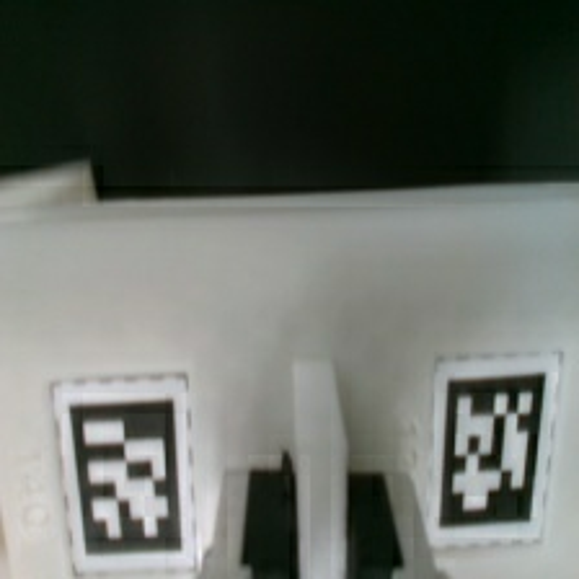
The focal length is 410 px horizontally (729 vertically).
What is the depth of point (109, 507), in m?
0.116
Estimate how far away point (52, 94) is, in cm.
14.3
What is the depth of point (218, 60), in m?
0.131
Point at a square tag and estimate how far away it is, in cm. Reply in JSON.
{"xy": [122, 440], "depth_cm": 11.4}
